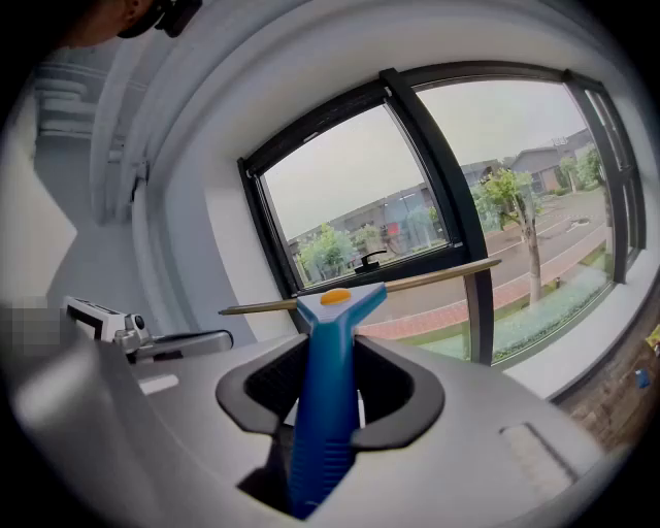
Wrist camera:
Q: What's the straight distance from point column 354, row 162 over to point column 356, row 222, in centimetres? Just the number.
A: 29.8
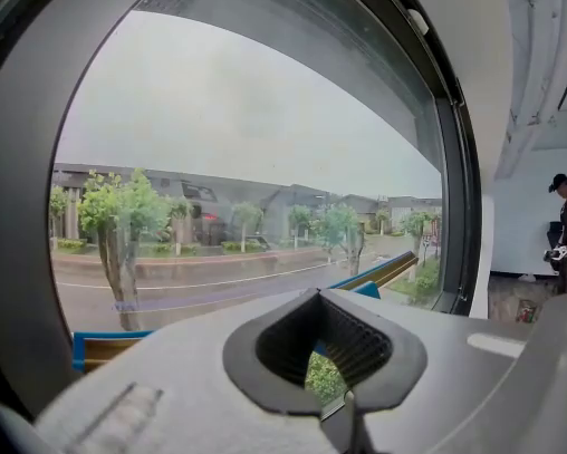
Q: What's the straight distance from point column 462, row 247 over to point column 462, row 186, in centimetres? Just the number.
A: 20.5
